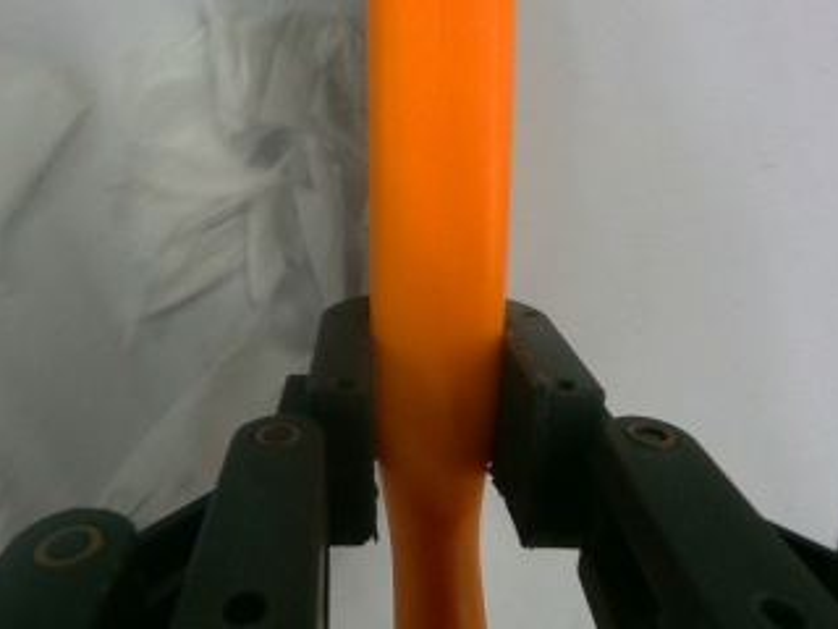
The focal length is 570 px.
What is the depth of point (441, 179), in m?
0.083
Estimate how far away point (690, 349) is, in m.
0.183
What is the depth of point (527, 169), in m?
0.160
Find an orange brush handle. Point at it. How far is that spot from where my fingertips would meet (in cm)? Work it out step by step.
Where the fingertips would meet: at (423, 347), depth: about 11.2 cm
Orange brush handle: at (438, 40), depth: about 7.8 cm
Ahead = object depth - fingertip depth = 7.8 - 11.2 = -3.4 cm
Right of the fingertips: about -0.1 cm
Down from the fingertips: about -4.4 cm
Distance = sqrt(ahead^2 + right^2 + down^2) = sqrt((-3.4)^2 + (-0.1)^2 + (-4.4)^2) = 5.6 cm
